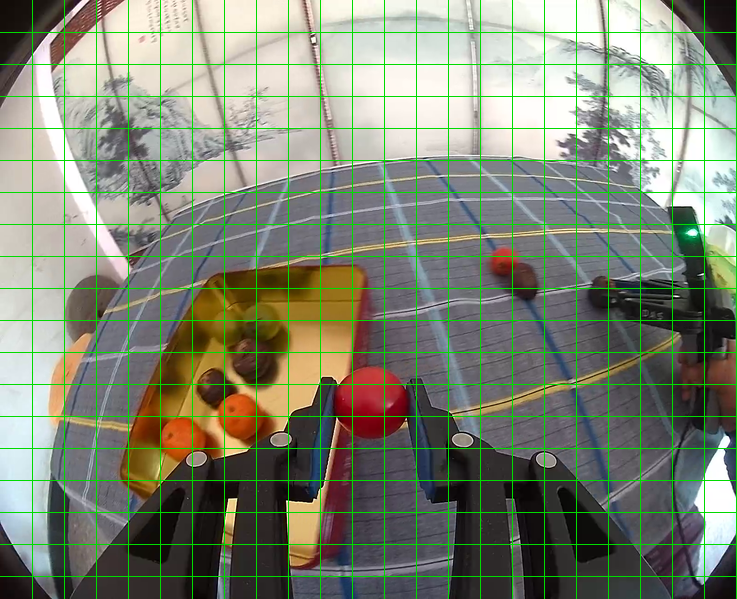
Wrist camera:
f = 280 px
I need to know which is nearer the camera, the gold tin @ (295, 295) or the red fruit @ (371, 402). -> red fruit
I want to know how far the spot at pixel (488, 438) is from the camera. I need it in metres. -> 0.178
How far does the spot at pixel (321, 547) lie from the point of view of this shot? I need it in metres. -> 0.107
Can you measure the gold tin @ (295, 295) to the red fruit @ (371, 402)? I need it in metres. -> 0.209
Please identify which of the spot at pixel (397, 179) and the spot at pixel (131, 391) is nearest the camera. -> spot at pixel (131, 391)
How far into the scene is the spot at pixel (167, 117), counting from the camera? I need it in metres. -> 0.760
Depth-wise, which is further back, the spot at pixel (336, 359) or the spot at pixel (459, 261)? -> spot at pixel (459, 261)
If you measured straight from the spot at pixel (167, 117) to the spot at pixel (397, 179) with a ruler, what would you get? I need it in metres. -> 1.128
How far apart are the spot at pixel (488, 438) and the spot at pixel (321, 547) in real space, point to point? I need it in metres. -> 0.135
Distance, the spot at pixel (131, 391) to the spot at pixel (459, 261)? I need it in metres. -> 0.423
